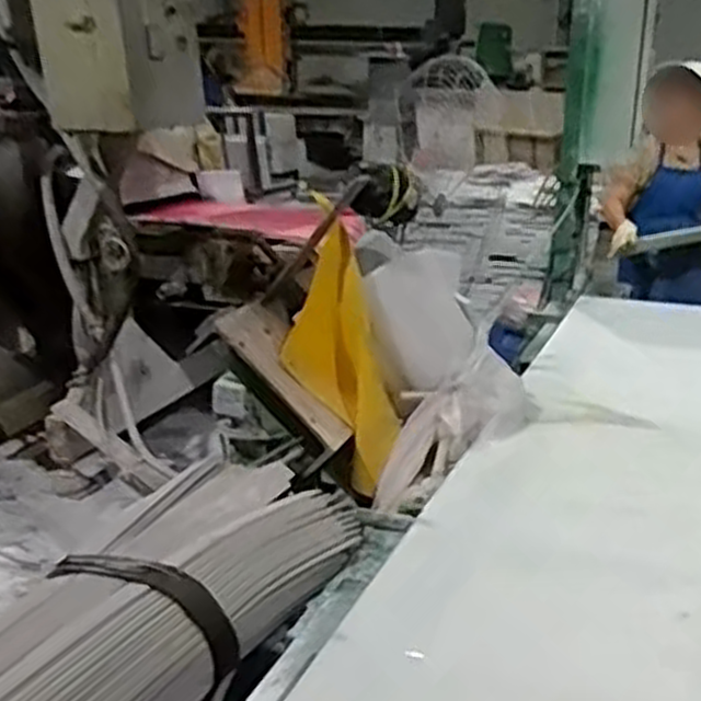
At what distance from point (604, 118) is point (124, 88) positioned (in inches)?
50.99

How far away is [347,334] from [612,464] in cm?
50.9

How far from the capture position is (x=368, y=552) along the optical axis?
4.282 feet

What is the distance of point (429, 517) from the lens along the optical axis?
126.8cm

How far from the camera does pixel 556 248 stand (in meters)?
2.461

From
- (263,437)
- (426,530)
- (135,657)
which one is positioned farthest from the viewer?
(263,437)

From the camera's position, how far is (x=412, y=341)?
1.564m

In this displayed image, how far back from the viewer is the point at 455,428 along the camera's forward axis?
4.977 ft

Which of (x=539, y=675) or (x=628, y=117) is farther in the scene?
(x=628, y=117)

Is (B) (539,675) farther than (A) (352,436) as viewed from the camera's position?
No

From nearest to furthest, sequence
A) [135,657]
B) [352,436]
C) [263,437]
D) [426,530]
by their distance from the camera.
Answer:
[135,657], [426,530], [352,436], [263,437]

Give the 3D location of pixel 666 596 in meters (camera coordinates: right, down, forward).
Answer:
(0.412, 0.318, 1.078)

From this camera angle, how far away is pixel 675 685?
89.3 cm

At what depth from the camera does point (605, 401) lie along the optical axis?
1704 millimetres

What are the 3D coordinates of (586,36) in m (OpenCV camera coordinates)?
(0.616, -0.796, 2.363)

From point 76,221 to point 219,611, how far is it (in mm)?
1925

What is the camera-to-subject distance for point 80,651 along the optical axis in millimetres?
1054

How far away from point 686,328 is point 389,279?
889 mm

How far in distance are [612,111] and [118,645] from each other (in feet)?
6.339

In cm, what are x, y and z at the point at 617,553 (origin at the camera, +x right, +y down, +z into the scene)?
(36.8, 27.8, 115.6)

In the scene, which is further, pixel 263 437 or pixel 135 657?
pixel 263 437

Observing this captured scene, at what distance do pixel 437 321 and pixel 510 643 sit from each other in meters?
0.715

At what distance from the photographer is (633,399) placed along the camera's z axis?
67.21 inches
